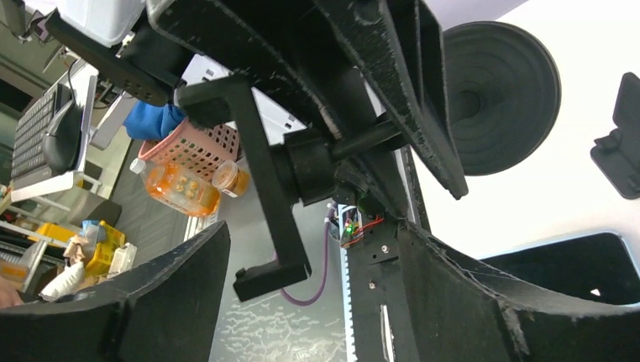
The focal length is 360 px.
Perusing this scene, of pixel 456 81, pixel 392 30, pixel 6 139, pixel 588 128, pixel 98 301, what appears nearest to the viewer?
pixel 98 301

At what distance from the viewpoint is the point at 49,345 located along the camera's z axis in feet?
0.165

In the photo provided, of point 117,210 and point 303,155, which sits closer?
point 303,155

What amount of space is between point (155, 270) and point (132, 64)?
1.129 ft

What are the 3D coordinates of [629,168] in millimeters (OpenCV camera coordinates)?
(315, -13, 370)

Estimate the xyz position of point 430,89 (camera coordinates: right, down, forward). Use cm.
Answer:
(4.8, -3.9, 15.7)

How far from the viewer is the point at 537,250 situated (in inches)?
15.13

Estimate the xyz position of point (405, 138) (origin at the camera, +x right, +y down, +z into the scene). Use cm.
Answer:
(3.2, -1.6, 13.5)

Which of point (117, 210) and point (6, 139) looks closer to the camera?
point (117, 210)

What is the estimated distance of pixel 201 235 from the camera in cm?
12.2

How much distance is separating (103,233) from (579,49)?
3301 millimetres

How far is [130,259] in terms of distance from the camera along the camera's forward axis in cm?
284.6

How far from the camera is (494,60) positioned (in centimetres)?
23.3

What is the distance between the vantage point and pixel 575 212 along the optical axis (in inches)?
15.33

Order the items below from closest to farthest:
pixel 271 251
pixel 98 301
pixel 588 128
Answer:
1. pixel 98 301
2. pixel 588 128
3. pixel 271 251

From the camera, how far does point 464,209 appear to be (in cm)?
47.1

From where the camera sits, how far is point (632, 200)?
364 millimetres

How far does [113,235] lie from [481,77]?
337.4 cm

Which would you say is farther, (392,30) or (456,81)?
(456,81)

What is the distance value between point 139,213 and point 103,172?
60.93 inches

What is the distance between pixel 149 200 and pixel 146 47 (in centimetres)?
316.9

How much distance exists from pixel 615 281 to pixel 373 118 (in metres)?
0.339

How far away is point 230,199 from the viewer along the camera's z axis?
84.5cm
